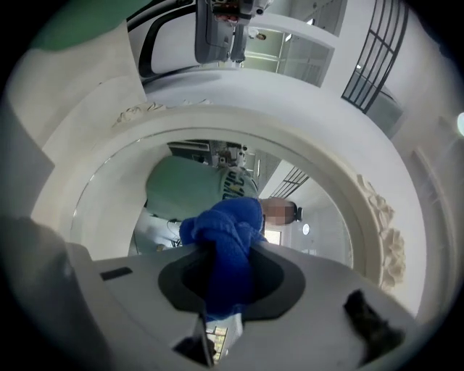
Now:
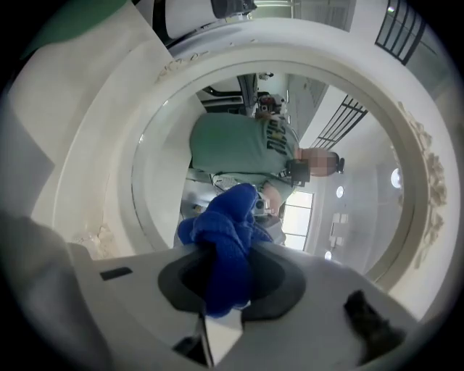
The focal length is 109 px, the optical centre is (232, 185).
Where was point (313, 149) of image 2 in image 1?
[271, 199]
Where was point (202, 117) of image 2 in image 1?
[165, 159]
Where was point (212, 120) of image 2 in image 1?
[175, 164]
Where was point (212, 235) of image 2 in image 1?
on the gripper
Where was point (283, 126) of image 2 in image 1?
[242, 178]
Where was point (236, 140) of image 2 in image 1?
[193, 188]
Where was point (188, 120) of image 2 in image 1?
[149, 161]
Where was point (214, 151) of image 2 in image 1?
[170, 197]
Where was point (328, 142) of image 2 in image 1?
[292, 184]
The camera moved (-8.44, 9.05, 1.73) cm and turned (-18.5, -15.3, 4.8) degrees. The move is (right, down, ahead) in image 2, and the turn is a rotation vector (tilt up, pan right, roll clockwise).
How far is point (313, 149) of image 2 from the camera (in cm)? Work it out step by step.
Same point in image 1: (271, 199)
Lens distortion: too large to triangulate
Depth ≈ 58.8 cm
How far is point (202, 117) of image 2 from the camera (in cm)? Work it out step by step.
Same point in image 1: (165, 159)
Lens distortion: too large to triangulate
Depth ≈ 64.2 cm
